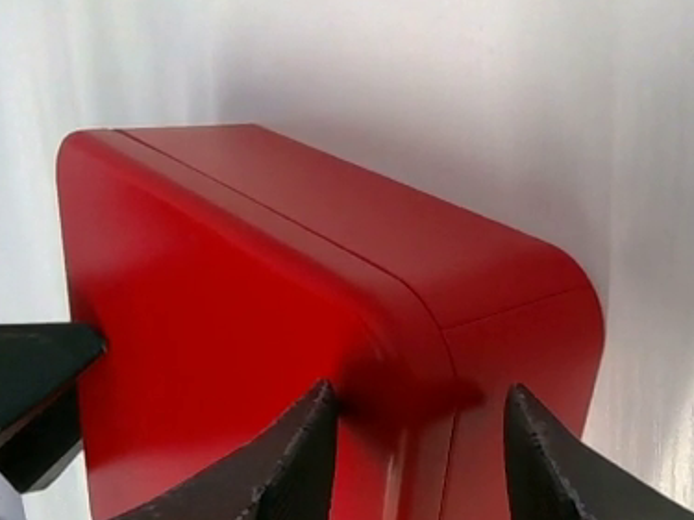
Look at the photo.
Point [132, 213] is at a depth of 8 inches.
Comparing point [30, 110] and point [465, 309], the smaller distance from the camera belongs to point [465, 309].
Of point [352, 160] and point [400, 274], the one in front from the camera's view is point [400, 274].
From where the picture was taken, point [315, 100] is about 10 inches away.
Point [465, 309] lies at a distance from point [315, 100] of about 5 inches.
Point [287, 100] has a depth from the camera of 10 inches.
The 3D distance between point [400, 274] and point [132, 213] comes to 4 inches.
